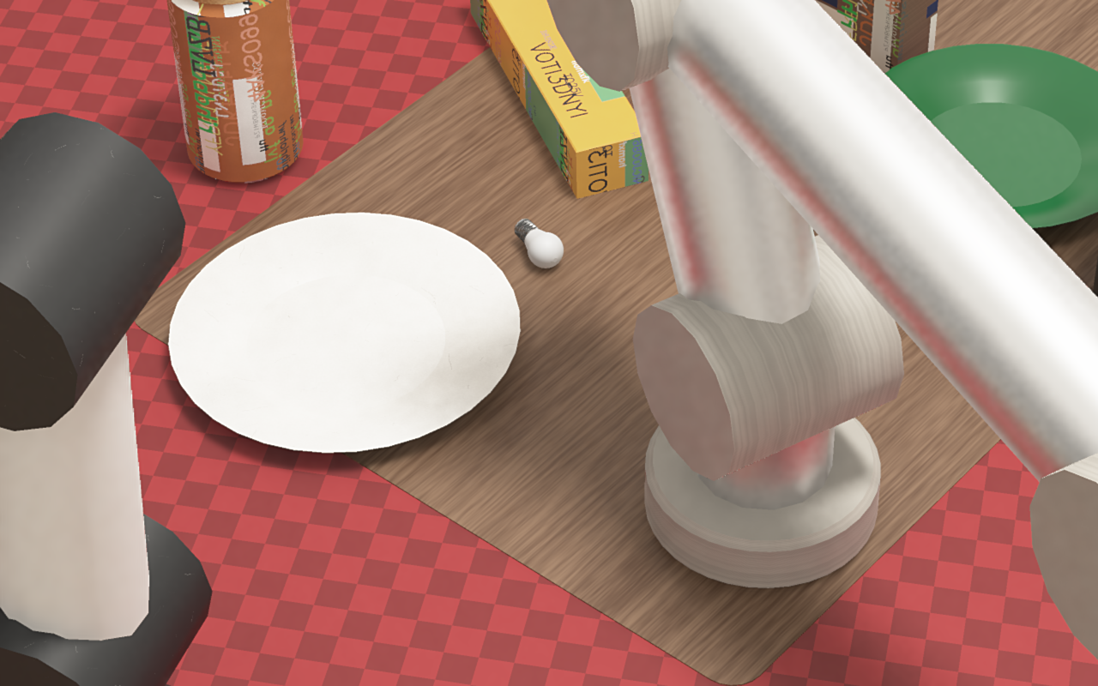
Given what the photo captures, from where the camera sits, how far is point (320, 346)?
162.0cm

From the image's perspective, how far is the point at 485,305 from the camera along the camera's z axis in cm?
162.9

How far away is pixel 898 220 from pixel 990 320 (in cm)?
6.4

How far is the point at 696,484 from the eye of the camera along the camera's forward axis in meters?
1.493

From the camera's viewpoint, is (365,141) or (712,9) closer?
(712,9)

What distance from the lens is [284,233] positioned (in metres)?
1.675

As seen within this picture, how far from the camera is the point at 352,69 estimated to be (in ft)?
5.936

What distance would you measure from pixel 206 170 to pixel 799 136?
0.540 metres

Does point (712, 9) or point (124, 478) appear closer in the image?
point (124, 478)

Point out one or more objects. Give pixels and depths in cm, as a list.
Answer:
- bulb (539, 244): 165.6 cm

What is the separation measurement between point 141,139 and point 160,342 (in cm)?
18.3

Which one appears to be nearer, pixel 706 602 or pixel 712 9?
pixel 712 9

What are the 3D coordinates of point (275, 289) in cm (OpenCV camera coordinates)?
(-15.5, -3.0, 165.2)

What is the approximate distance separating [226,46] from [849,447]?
43.1 cm

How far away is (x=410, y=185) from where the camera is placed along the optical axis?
172.5 cm

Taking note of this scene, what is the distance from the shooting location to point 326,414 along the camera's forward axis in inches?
62.07

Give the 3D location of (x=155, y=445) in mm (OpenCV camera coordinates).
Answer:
(-213, 55, 1572)

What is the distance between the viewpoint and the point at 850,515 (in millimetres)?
1476
